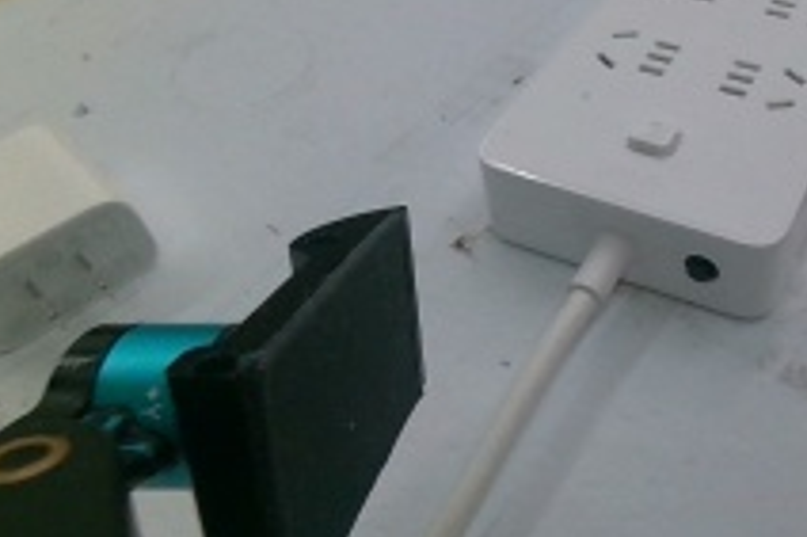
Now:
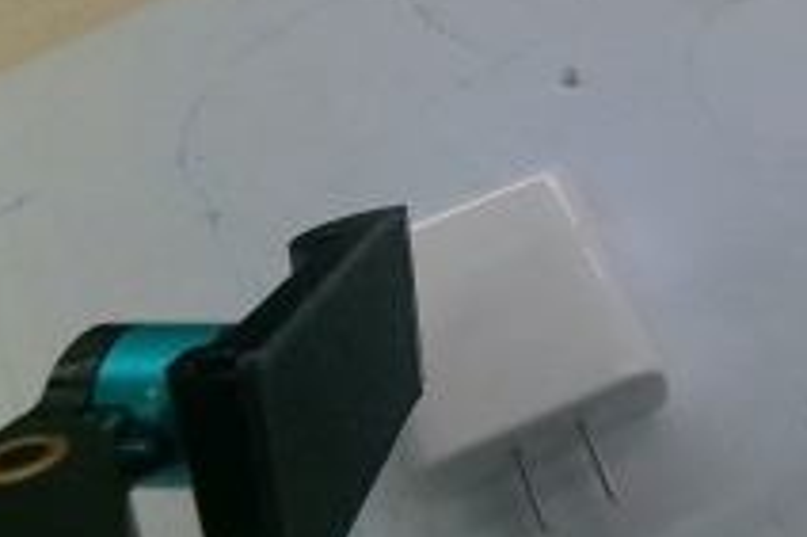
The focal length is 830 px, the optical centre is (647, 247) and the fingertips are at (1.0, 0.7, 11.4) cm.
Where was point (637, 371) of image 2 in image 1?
[100, 203]
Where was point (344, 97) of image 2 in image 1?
out of view
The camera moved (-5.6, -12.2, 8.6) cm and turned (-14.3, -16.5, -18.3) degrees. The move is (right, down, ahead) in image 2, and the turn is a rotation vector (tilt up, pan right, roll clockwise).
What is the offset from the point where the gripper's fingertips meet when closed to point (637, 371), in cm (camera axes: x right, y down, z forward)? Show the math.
Match in image 1: (100, 203)
Lens distortion: small
Corrected for the turn = (100, 203) rotated by (14.3, 16.5, 18.3) degrees = (438, -116)
Parallax in y = -116 - 371 = -487 px
Pixels from centre = -116 - 247 = -363 px
Depth = (focal length * move down - pixels from centre * move ahead) / parallax = (830 * (-12.2) - (-363) * 8.6) / (-487) = (-10126 - (-3121.8)) / (-487) = -7004.2 / (-487) = 14.4 cm
Right of the camera = (x - centre x) * depth / focal length = (637 - 647) * 14.4 / 830 = -0.2 cm
Down from the camera = (y - centre y) * depth / focal length = (371 - 247) * 14.4 / 830 = 2.2 cm
Offset = (right, down, depth) - fingertips = (-0.2, 2.2, 14.4) - (1.0, 0.7, 11.4) = (-1.2, 1.5, 3.0) cm
If I closed now, would that point be between the fingertips? no
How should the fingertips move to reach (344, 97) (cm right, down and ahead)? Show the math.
Match in image 1: out of view, so can't triangulate
Depth by eye: about 21.0 cm
Right of the camera = (x - centre x) * depth / focal length = (344 - 647) * 21.0 / 830 = -7.7 cm
Down from the camera = (y - centre y) * depth / focal length = (97 - 247) * 21.0 / 830 = -3.8 cm
Offset = (right, down, depth) - fingertips = (-7.7, -3.8, 21.0) - (1.0, 0.7, 11.4) = (-8.7, -4.5, 9.6) cm
If I closed now, would that point be between the fingertips? no
